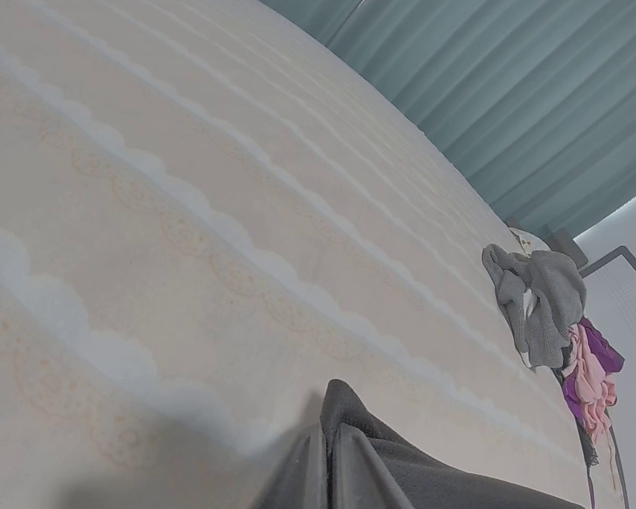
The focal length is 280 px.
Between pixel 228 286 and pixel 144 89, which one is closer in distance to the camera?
pixel 228 286

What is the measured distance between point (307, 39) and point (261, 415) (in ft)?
3.401

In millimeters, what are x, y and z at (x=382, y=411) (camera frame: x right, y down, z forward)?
(31, 76, 120)

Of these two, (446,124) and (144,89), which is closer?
(144,89)

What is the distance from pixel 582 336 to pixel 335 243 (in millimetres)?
574

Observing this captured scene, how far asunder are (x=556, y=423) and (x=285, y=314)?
0.423m

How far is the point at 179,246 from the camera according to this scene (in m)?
0.111

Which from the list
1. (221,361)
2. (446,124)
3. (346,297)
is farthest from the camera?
(446,124)

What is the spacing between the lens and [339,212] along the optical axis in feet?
0.674

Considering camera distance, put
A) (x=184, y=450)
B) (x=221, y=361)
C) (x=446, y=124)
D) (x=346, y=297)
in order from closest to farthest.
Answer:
1. (x=184, y=450)
2. (x=221, y=361)
3. (x=346, y=297)
4. (x=446, y=124)

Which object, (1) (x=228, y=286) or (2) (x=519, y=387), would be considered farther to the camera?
(2) (x=519, y=387)

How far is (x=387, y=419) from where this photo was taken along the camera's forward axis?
0.390 feet

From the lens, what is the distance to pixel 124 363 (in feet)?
0.241

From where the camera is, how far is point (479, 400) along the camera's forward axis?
0.176 metres

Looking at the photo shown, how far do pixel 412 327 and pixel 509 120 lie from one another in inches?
57.96

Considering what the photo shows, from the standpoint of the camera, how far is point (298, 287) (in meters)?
0.137

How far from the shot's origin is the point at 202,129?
0.167m

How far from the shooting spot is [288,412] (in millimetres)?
95

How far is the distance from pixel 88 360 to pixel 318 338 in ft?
0.302

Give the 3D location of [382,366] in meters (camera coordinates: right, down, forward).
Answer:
(0.034, 0.059, 0.139)

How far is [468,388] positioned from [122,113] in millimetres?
290

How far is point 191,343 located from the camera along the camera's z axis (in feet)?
0.299

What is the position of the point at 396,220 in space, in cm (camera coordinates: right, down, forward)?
(7.5, -3.4, 26.5)
